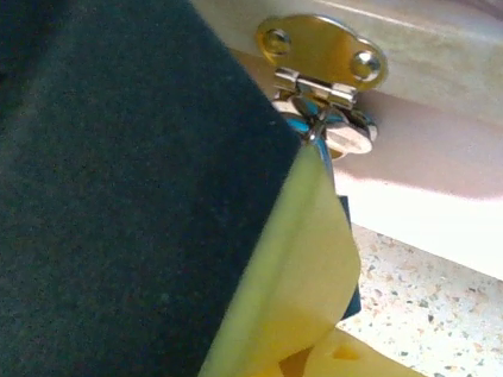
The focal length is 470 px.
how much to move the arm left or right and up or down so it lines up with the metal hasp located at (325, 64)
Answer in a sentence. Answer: Move the gripper 5 millimetres right and 54 millimetres up.
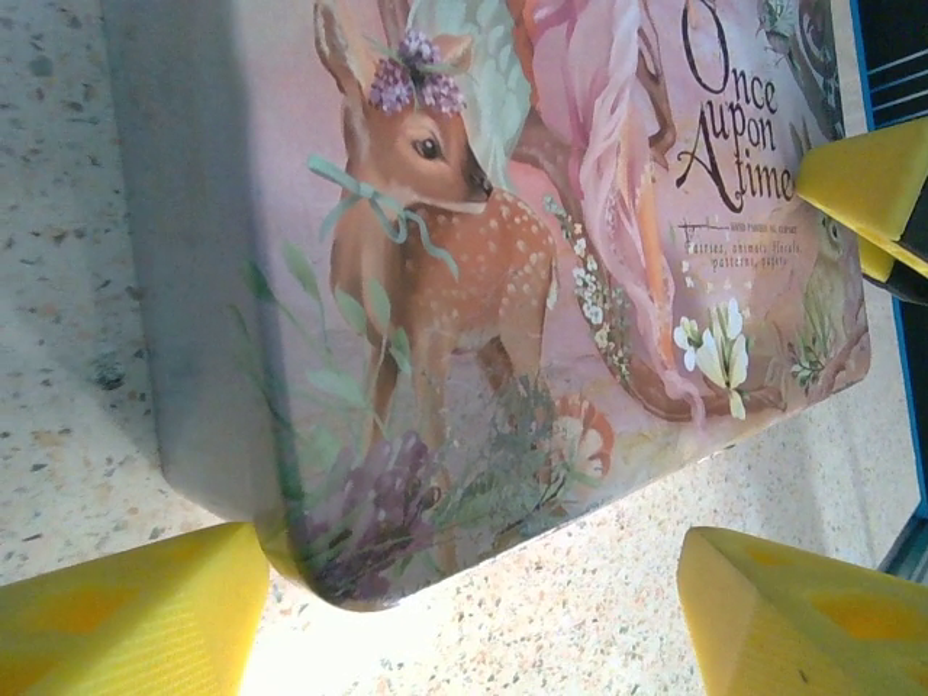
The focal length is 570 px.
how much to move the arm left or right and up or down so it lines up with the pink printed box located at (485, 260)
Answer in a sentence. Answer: Move the gripper 2 millimetres right and 43 millimetres up.
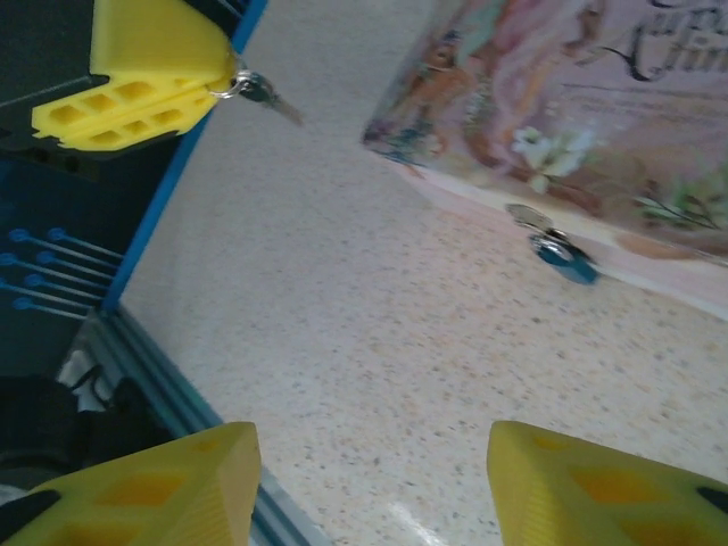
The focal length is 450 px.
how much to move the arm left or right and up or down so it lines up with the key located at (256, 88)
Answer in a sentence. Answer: Move the gripper 40 millimetres left and 63 millimetres up.
